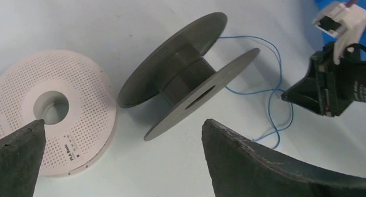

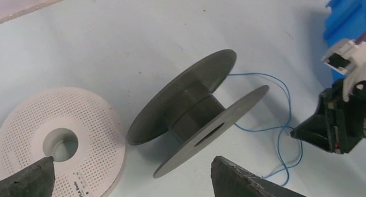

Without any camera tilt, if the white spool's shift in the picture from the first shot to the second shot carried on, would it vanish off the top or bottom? bottom
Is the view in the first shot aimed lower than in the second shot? yes
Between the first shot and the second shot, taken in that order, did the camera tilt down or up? up
